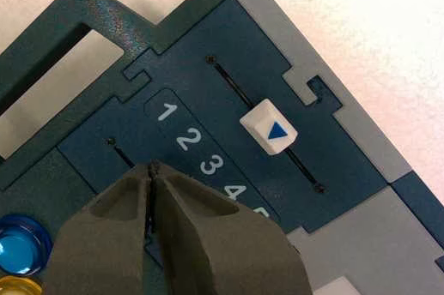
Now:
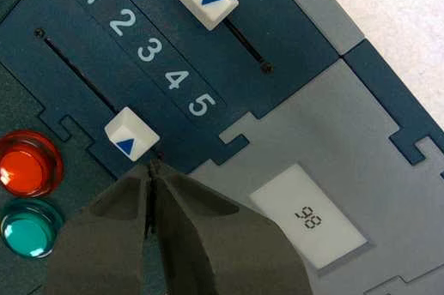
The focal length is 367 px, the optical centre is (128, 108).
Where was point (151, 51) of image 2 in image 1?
[213, 165]
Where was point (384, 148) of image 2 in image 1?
[430, 271]
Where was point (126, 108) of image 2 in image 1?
hidden
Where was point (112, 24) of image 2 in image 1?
[179, 140]
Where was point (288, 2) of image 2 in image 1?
[342, 134]
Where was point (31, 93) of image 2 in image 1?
[96, 193]
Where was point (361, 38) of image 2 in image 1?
[409, 169]
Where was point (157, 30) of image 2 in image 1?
[220, 148]
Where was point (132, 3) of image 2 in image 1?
[199, 123]
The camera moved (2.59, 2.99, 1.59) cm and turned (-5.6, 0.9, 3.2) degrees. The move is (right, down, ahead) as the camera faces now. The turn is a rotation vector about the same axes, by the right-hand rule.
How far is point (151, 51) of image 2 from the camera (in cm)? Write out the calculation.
Same point in image 1: (213, 165)
Lens distortion: small
Without the rotation = (213, 165) rotated by (5.6, -0.9, -3.2) degrees = (208, 124)
Disparity in y = 124 − 51 = 73 px
Pixels from centre = 124 − 108 = 16 px
Depth = (focal length × move down − pixels from centre × move ahead) / disparity = (367 × 2.99 − 16 × 1.59) / 73 = (1097.33 − 25.44) / 73 = 1071.89 / 73 = 14.7 cm
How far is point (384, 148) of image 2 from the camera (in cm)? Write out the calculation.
Same point in image 1: (430, 271)
Lens distortion: small
Without the rotation = (430, 271) rotated by (5.6, -0.9, -3.2) degrees = (417, 212)
Disparity in y = 212 − 148 = 64 px
Pixels from centre = 212 − 108 = 104 px
Depth = (focal length × move down − pixels from centre × move ahead) / disparity = (367 × 2.99 − 104 × 1.59) / 64 = (1097.33 − 165.36) / 64 = 931.97 / 64 = 14.6 cm
